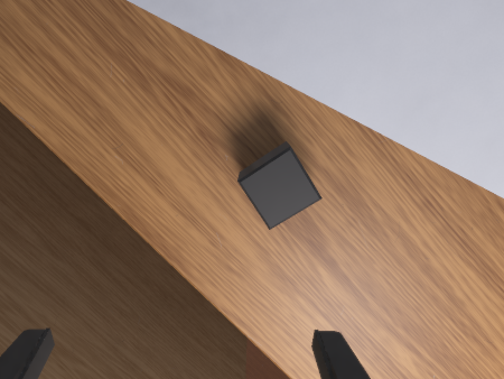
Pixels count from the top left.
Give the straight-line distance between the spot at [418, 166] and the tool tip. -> roughly 17.2 cm
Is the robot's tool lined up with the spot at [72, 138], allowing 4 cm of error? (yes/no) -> no
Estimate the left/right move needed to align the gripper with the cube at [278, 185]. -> 4.2 cm to the right
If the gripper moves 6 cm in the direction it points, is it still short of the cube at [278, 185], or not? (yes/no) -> yes
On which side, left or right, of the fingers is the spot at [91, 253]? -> left
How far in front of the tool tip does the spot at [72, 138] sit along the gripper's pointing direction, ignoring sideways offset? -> roughly 14.2 cm
